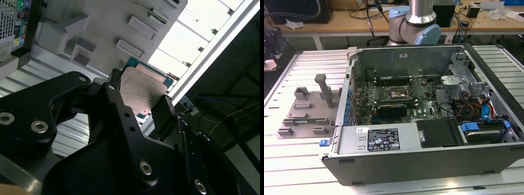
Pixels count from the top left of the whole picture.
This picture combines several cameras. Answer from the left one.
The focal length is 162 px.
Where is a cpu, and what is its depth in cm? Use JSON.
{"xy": [142, 91], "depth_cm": 15.0}
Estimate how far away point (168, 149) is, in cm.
9.1
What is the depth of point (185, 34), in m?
0.32
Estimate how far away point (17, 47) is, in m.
0.30
